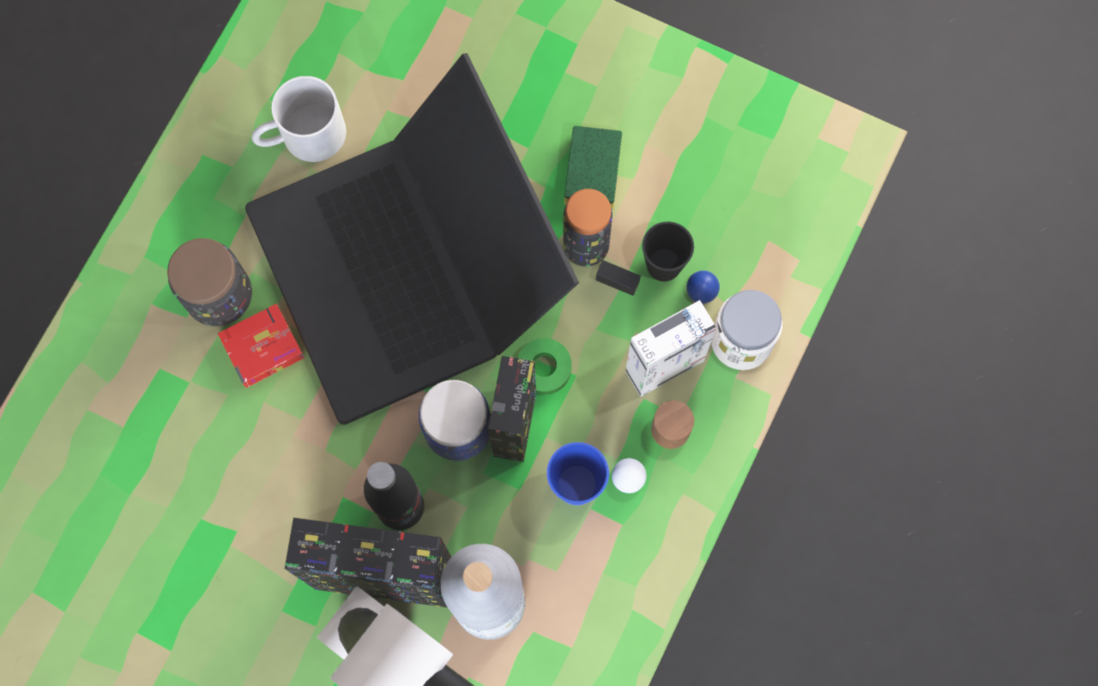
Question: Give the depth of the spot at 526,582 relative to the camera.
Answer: 1.97 metres.

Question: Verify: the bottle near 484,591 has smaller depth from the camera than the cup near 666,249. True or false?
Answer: True.

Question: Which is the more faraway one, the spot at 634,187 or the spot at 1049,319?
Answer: The spot at 1049,319.

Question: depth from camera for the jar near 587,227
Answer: 1.94 metres.

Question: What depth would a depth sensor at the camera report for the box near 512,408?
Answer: 1.85 metres.

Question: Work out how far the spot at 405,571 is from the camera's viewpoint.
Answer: 1.74 metres.

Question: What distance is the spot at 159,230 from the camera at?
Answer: 2.09 metres.

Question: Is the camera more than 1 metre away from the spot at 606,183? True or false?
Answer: True.

